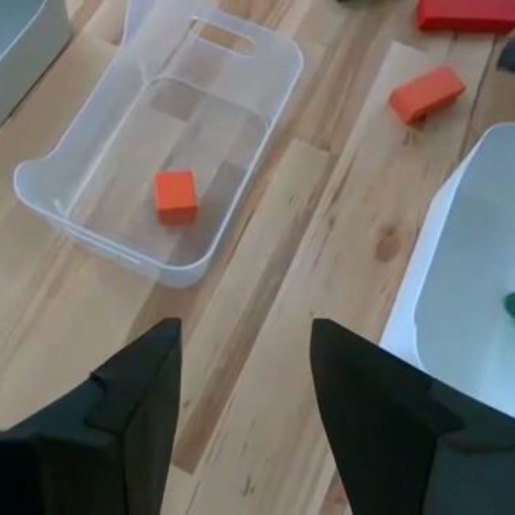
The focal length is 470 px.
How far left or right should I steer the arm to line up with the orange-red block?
1.5 inches left
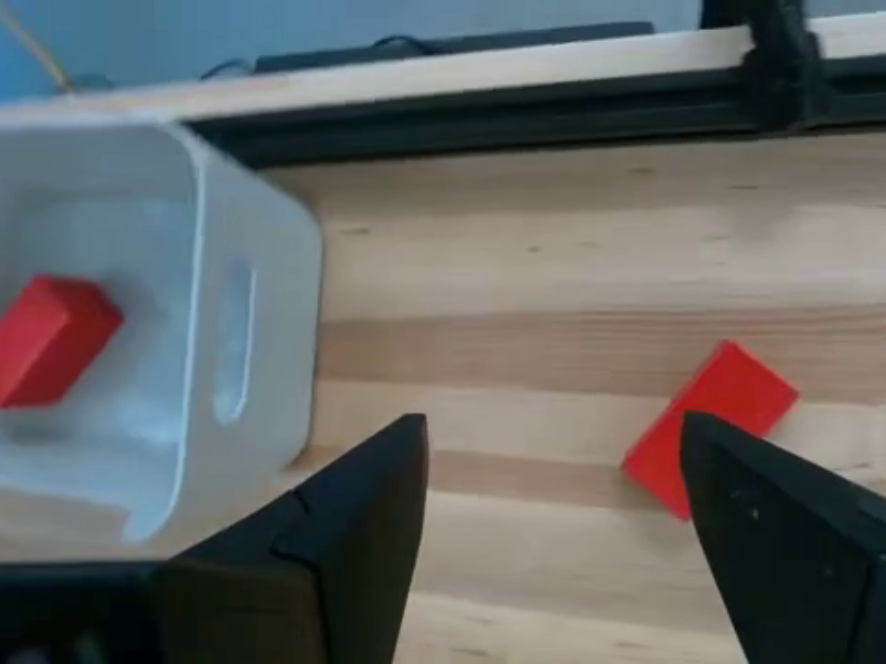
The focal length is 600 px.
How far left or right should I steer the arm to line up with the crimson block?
8.7 inches left
